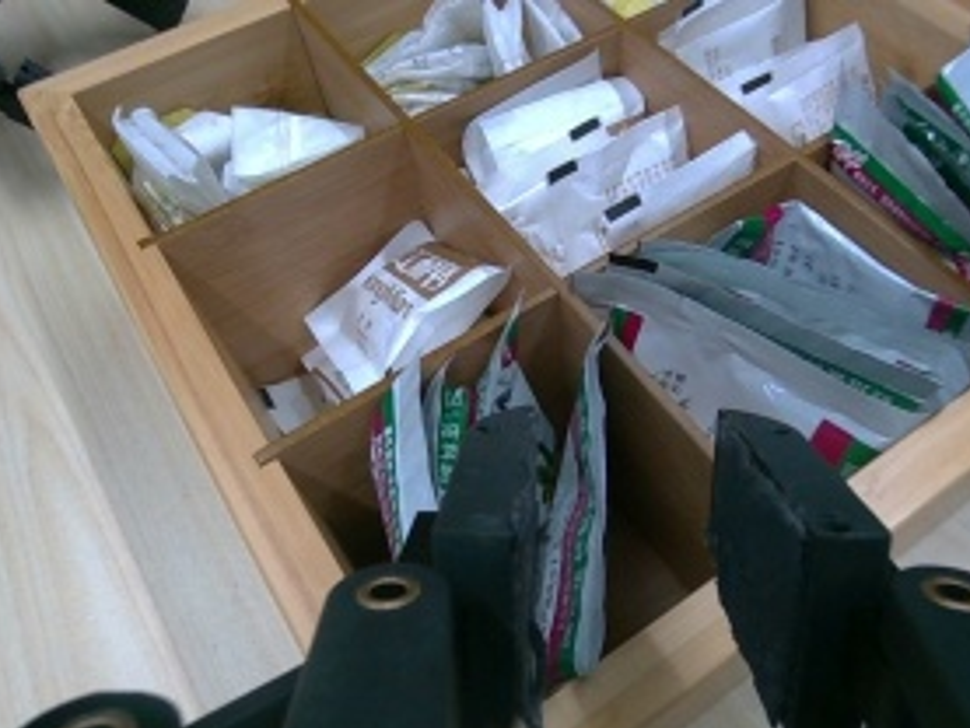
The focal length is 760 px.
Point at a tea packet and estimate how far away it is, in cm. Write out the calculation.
Position in the image: (421, 288)
Edges: (336, 367), (461, 255)
Apparent span = sqrt((461 - 336)^2 + (367 - 255)^2) = 168 px
True span: about 4.3 cm
Distance from the camera = focal length * true span / apparent span = 760 * 4.3 / 168 = 19.5 cm
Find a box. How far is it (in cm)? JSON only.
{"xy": [222, 281], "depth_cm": 19.5}
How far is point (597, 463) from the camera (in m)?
0.14
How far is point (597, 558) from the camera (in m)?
0.13
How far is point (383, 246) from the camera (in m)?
0.22
